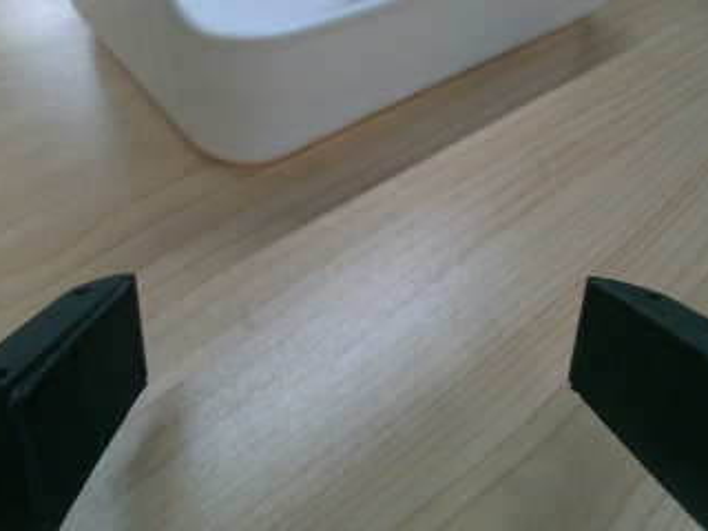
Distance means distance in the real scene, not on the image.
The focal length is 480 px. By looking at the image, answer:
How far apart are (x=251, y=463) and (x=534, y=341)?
3.17 inches

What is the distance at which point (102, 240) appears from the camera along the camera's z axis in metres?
0.136

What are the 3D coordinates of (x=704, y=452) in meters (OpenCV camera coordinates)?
(0.049, 0.026, 0.071)

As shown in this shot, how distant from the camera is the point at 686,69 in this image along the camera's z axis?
22.6cm

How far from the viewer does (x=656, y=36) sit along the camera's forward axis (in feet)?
0.790

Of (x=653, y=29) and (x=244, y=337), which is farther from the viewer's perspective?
(x=653, y=29)

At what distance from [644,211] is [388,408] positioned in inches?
4.53

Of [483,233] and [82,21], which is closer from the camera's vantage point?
[483,233]

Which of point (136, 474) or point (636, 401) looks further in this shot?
point (136, 474)

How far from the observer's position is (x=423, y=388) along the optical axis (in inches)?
4.83

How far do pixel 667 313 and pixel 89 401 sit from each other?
0.302ft

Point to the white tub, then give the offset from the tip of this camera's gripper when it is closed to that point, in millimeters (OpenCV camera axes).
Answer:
[290,89], offset (-18, -55, 14)

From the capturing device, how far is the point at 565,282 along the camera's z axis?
0.147 m

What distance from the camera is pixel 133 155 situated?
0.156m

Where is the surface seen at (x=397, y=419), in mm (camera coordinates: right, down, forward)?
(10, 37, 117)

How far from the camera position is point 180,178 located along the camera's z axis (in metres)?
0.153

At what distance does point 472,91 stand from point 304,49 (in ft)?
0.327

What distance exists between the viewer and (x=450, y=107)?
0.190 meters
